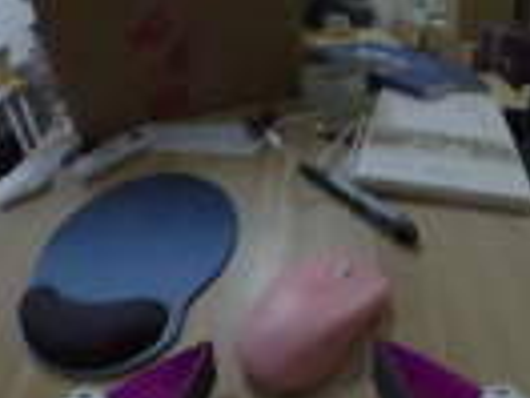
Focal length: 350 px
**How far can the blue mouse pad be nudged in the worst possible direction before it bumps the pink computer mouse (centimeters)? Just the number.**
5.5

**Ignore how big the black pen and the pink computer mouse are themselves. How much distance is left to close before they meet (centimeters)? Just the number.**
5.2

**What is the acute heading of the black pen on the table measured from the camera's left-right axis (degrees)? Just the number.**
59

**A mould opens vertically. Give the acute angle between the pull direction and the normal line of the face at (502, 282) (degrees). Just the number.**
0

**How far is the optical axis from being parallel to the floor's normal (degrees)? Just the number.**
54

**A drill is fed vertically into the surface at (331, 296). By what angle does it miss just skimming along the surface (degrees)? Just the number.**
75

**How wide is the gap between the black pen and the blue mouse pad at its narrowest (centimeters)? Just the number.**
7.6

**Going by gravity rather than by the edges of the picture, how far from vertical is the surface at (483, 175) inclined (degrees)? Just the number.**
89

